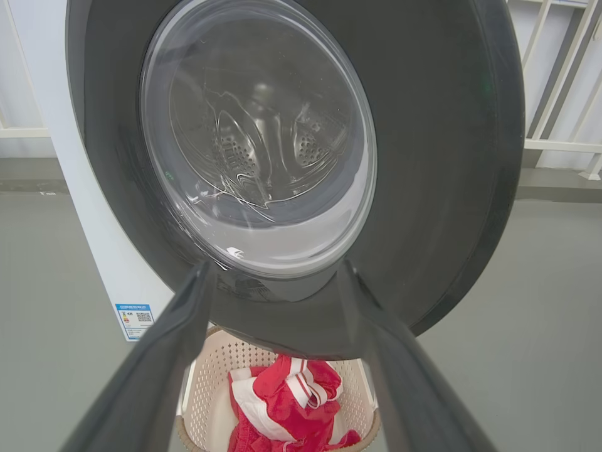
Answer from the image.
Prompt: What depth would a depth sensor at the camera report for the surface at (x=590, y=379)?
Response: 63.2 centimeters

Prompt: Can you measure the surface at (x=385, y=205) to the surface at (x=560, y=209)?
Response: 136.3 centimeters

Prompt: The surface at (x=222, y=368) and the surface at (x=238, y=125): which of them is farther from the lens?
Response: the surface at (x=222, y=368)

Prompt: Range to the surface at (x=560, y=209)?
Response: 124.0 centimeters

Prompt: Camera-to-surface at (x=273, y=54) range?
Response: 36.0 centimeters

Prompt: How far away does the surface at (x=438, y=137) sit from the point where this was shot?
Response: 19.9 centimeters

